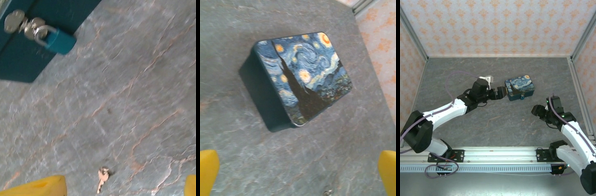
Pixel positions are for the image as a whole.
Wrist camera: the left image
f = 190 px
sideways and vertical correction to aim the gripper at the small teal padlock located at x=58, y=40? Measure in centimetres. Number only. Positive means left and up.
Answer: 6.9, 5.6
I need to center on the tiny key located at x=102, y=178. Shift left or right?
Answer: left
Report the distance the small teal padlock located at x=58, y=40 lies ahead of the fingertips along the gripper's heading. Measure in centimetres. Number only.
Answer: 13.7
